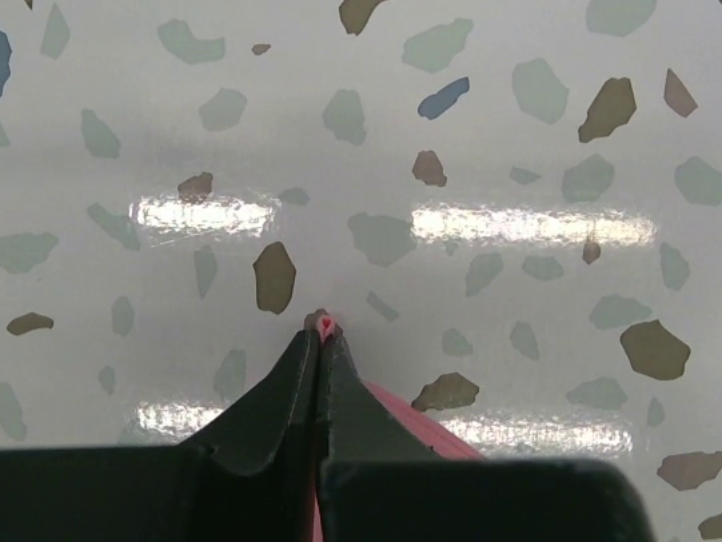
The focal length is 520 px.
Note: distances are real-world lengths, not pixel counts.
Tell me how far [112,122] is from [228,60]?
0.038 meters

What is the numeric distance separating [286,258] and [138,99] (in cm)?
6.2

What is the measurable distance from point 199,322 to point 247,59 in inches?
3.01

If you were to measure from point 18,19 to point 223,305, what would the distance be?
10.0 centimetres

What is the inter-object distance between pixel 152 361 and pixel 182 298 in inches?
0.83

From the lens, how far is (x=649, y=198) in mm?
147

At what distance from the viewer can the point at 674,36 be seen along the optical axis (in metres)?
0.142

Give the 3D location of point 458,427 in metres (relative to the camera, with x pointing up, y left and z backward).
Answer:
(-0.046, -0.029, -0.155)

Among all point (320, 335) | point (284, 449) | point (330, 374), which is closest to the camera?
point (284, 449)

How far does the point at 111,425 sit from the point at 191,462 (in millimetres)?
141

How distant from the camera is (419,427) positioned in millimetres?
155

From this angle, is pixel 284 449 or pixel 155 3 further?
pixel 155 3

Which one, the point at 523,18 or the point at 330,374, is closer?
the point at 330,374

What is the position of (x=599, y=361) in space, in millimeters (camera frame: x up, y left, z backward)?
(-26, -70, -153)

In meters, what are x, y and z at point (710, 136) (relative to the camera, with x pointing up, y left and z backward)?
(0.038, -0.098, -0.145)

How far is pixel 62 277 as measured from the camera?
0.151 metres

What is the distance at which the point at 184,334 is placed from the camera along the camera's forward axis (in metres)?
0.153

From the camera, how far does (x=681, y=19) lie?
142 mm

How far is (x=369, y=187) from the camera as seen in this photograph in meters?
0.148

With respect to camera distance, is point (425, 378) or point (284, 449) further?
point (425, 378)

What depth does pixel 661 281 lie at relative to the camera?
150 millimetres

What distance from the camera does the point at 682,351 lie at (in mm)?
153

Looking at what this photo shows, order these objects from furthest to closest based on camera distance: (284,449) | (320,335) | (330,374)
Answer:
(320,335)
(330,374)
(284,449)
